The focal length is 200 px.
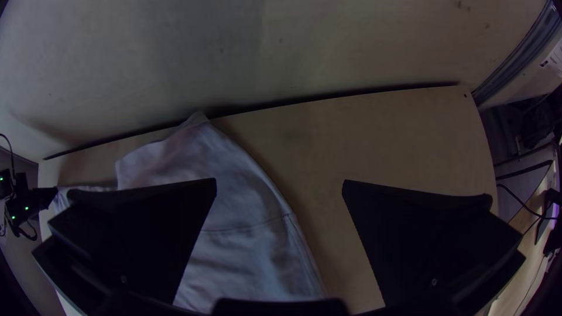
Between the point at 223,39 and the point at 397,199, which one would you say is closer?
the point at 397,199

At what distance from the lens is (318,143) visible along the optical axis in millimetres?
220

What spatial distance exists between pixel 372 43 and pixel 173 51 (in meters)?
0.18

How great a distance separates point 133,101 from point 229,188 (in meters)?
0.17

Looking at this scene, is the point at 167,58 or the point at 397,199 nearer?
the point at 397,199

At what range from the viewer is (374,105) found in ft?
0.74

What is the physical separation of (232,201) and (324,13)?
203mm

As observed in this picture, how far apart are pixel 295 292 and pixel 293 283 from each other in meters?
0.01

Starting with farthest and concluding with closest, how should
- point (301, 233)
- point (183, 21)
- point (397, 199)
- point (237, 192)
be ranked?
point (237, 192)
point (301, 233)
point (183, 21)
point (397, 199)

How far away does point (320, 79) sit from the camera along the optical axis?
22.1 cm

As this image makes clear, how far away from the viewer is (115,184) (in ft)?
0.75

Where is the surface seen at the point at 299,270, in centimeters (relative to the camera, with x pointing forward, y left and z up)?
(16.8, -2.0, -13.9)

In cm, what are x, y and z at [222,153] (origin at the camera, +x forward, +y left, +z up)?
(22.4, 6.6, -2.3)

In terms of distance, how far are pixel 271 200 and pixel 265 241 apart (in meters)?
0.04

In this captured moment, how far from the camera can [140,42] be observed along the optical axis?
129mm

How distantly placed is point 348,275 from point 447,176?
17.3 cm

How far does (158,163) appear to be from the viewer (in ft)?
0.63

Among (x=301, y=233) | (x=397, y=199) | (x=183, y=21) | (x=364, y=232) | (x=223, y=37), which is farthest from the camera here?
(x=301, y=233)

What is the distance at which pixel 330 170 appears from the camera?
0.687 ft

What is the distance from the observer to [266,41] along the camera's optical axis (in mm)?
159

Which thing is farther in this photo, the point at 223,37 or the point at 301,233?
the point at 301,233

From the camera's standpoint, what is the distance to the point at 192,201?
0.08m

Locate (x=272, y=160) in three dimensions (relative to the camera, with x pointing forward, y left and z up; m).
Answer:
(0.219, 0.008, -0.030)
